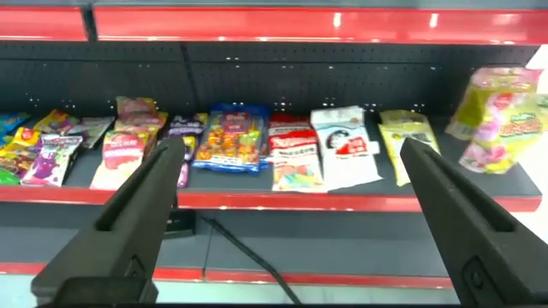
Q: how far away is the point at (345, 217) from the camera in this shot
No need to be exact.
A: 1023 mm
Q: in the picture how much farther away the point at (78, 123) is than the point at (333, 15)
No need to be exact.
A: 467 mm
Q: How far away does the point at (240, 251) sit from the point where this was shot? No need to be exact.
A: 938 mm
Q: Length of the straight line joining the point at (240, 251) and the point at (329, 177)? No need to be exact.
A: 455 mm
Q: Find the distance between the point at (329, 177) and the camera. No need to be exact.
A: 655 mm
